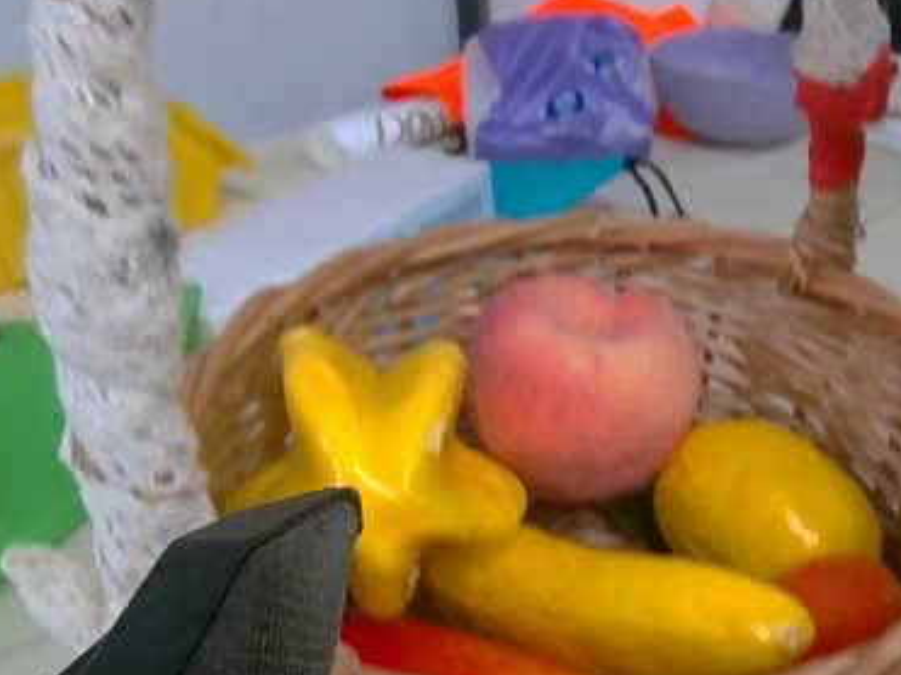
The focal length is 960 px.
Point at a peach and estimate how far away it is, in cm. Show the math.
Pixel: (579, 387)
Endpoints: (556, 500), (602, 284)
Apparent span = √((602 − 556)² + (500 − 284)²) = 221 px
Physical span ≈ 6.4 cm
Distance from the camera = focal length × physical span / apparent span = 960 × 6.4 / 221 = 27.8 cm
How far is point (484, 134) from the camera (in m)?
0.604
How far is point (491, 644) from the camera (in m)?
0.221
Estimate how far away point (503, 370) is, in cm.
26.3
